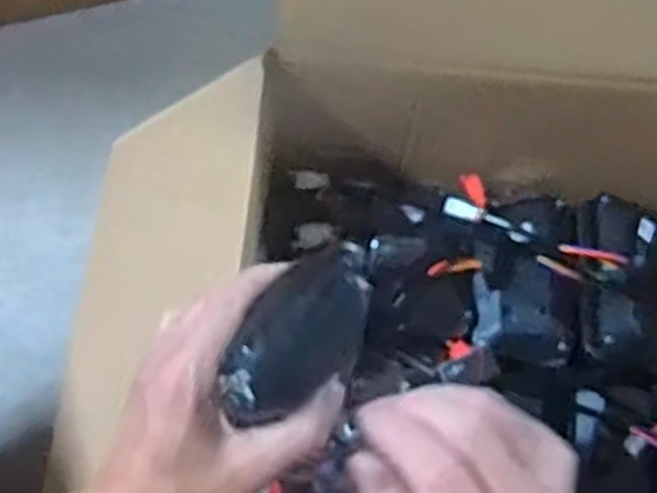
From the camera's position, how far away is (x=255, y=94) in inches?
27.41

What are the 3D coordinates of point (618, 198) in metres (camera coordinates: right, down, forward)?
(0.287, -0.046, 0.850)

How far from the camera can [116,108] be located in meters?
1.119

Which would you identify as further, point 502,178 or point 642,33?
point 502,178

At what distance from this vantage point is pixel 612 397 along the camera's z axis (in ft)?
2.701

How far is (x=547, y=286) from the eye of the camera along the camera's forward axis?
2.649 ft

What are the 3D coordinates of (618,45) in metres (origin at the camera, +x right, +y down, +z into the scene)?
(0.254, -0.174, 0.762)

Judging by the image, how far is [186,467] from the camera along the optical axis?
39.4 centimetres

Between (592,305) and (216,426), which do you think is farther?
(592,305)

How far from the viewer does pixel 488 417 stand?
35.2cm

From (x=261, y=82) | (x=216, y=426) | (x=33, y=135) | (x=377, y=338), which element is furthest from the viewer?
(x=33, y=135)

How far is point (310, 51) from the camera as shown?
73.0cm

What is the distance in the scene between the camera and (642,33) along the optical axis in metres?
0.752

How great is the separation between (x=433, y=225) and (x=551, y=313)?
0.458 feet

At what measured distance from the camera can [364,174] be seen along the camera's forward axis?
2.657ft

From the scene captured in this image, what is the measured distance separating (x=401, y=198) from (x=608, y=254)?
19.9 cm

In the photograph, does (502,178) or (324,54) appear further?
(502,178)

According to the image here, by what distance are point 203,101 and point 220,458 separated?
0.404m

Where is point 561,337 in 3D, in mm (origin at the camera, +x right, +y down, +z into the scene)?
(220, 86, 804)

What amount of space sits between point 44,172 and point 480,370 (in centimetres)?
63.9

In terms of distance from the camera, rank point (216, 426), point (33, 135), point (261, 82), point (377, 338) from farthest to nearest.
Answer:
1. point (33, 135)
2. point (377, 338)
3. point (261, 82)
4. point (216, 426)

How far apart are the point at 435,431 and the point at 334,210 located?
486 millimetres

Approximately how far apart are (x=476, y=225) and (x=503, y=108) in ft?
0.357
